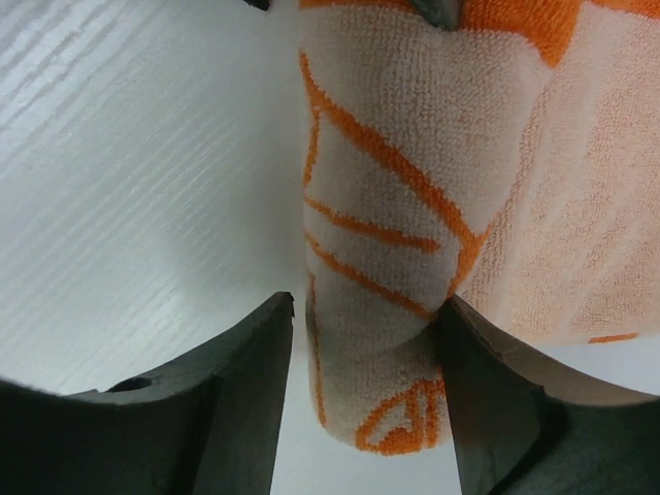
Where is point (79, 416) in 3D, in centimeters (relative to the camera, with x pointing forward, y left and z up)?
(4.6, 2.5, -1.7)

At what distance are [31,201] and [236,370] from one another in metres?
0.090

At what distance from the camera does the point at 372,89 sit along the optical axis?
4.13 inches

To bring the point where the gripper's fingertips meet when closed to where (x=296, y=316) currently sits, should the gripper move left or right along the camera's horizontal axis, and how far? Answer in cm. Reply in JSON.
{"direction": "left", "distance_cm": 2.4}

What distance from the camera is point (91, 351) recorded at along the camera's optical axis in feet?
0.509

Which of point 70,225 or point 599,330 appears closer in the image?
point 70,225

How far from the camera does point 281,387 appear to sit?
0.420ft

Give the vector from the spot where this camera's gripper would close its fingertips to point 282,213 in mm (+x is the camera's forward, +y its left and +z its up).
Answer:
(3, 27, 29)

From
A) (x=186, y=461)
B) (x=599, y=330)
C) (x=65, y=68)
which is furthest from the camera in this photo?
(x=599, y=330)

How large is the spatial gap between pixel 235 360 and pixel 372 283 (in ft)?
0.153

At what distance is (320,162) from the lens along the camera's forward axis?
12.0 cm

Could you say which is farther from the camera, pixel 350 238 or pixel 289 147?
pixel 289 147

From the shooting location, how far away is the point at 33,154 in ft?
0.425

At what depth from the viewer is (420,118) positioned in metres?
0.106

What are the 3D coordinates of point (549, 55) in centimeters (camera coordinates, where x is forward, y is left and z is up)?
(11.0, -5.7, 5.0)

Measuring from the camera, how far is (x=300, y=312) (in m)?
0.168

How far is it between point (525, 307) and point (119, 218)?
150mm

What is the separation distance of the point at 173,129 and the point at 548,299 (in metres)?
0.150

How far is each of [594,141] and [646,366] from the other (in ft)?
0.504

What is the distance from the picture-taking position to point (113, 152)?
134 mm

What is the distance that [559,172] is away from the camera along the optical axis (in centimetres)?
15.3

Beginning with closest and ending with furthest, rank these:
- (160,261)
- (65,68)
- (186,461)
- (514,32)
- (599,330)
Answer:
(186,461) → (514,32) → (65,68) → (160,261) → (599,330)

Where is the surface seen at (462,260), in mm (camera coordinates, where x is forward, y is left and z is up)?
(125, -38, -4)

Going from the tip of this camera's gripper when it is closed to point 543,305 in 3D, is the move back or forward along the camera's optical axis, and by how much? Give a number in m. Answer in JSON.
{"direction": "forward", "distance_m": 0.025}

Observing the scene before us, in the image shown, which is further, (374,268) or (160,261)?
(160,261)

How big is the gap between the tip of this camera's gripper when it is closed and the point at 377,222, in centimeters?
4.0

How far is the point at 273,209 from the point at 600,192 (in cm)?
12.2
